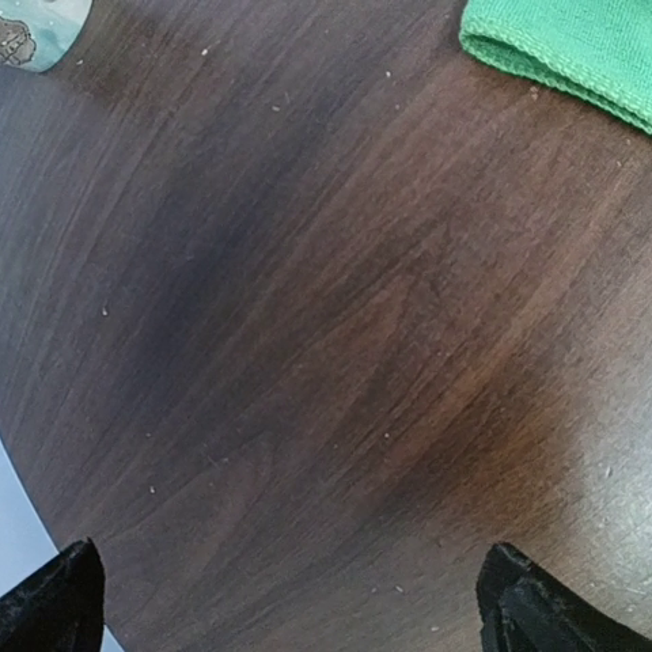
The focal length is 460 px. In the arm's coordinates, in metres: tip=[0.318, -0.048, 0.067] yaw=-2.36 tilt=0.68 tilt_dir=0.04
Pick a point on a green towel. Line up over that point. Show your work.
Green towel: at (632, 57)
Spot straight below the gripper: (379, 502)
Error right in the picture ≈ 0.087 m
Error up in the picture ≈ 0.135 m
Picture right, in the arm's axes = (cos(yaw), sin(yaw)) = (cos(-2.36), sin(-2.36)) = (-0.710, -0.704)
Picture up, in the arm's axes = (-sin(yaw), cos(yaw)) = (0.704, -0.710)
Move = error right * picture right + error up * picture up = 0.087 * (-0.710, -0.704) + 0.135 * (0.704, -0.710) = (0.033, -0.157) m
Target = tip + move = (0.318, -0.048) + (0.033, -0.157) = (0.351, -0.205) m
Length of the move = sqrt(0.033^2 + (-0.157)^2) = 0.160 m
Lined up before the move (within 0.02 m)? 0.160 >= 0.02, so no
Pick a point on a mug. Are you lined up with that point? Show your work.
Mug: at (27, 34)
Spot straight below the gripper: (379, 502)
Error right in the picture ≈ -0.194 m
Error up in the picture ≈ 0.239 m
Picture right, in the arm's axes = (cos(yaw), sin(yaw)) = (cos(-2.36), sin(-2.36)) = (-0.710, -0.704)
Picture up, in the arm's axes = (-sin(yaw), cos(yaw)) = (0.704, -0.710)
Move = error right * picture right + error up * picture up = -0.194 * (-0.710, -0.704) + 0.239 * (0.704, -0.710) = (0.306, -0.033) m
Target = tip + move = (0.318, -0.048) + (0.306, -0.033) = (0.624, -0.081) m
Length of the move = sqrt(0.306^2 + (-0.033)^2) = 0.308 m
Lined up (within 0.02 m)? 0.308 >= 0.02, so no
